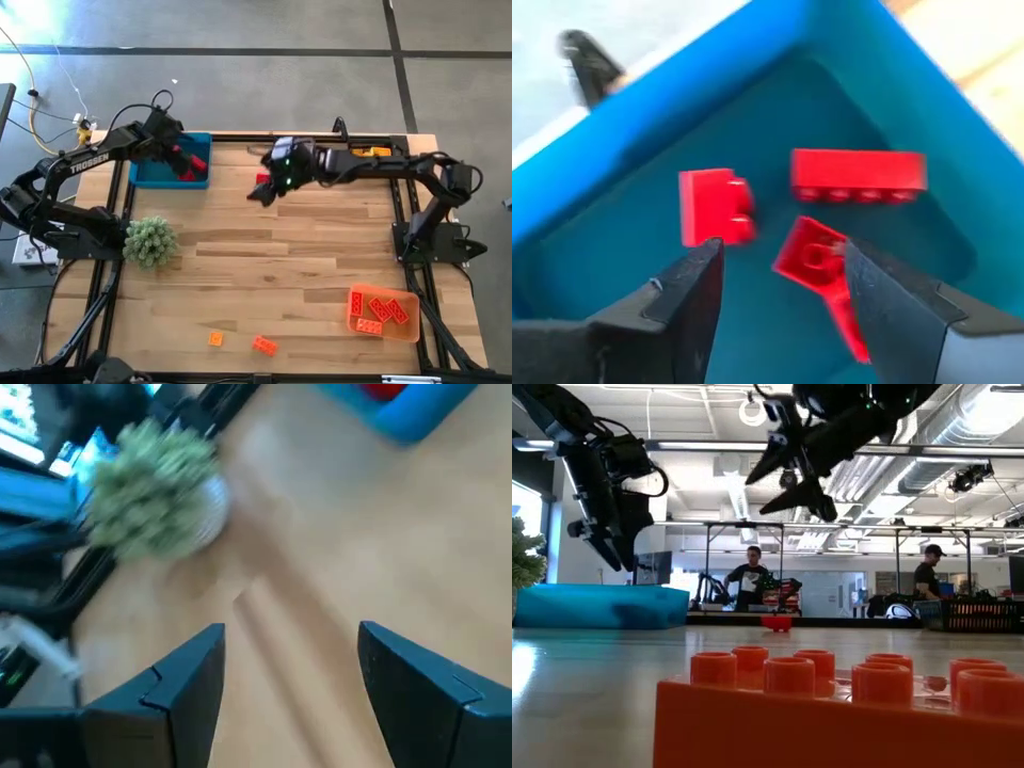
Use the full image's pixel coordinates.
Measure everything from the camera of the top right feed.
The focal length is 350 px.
Which is nearer in depth, point (x=515, y=18) or the blue tray @ (x=1013, y=215)?
Answer: The blue tray @ (x=1013, y=215)
Range to the small red block @ (x=812, y=262)?
Answer: 0.182 meters
Estimate the camera's range to point (x=733, y=106).
Answer: 0.219 meters
Please tell me the depth of point (x=995, y=202) as seen from the camera.
Answer: 0.168 meters
What's the distance between the blue tray @ (x=1013, y=215) and the small red block @ (x=812, y=262)?
Answer: 0.096 meters
